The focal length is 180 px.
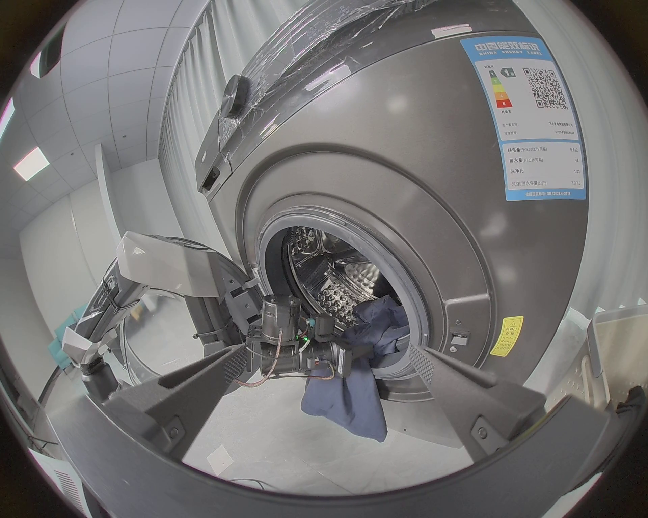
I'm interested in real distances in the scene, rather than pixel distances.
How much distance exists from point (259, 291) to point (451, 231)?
0.393m

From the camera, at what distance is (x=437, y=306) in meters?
0.151

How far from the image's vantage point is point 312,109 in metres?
0.124

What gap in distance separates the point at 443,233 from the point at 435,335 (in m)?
0.117

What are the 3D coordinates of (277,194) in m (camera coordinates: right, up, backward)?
(-0.062, 0.085, -0.221)

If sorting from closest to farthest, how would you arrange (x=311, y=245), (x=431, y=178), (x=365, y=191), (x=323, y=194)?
1. (x=431, y=178)
2. (x=365, y=191)
3. (x=323, y=194)
4. (x=311, y=245)

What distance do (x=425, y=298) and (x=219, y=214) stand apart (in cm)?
41.7

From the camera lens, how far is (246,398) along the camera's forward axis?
0.585 m

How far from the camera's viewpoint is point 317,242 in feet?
2.095

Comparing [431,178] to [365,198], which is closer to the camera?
[431,178]

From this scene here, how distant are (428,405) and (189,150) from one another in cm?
247.8

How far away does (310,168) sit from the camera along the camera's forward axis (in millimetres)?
167

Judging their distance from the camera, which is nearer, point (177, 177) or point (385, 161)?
point (385, 161)

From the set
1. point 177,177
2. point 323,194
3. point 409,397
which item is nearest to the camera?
point 323,194

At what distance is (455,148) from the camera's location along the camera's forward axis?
84 millimetres

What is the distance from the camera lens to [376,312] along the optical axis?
43.8cm

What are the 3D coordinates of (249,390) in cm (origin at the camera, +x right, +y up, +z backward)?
(-33.3, -58.6, -62.6)

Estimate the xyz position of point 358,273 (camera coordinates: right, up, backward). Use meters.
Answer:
(0.117, -0.052, -0.594)

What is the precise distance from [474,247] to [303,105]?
18.4 cm

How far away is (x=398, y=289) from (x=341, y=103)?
0.568ft

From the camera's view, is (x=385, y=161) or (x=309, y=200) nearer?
(x=385, y=161)

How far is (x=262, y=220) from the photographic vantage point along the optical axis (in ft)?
0.898

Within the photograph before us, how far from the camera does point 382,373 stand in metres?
0.255
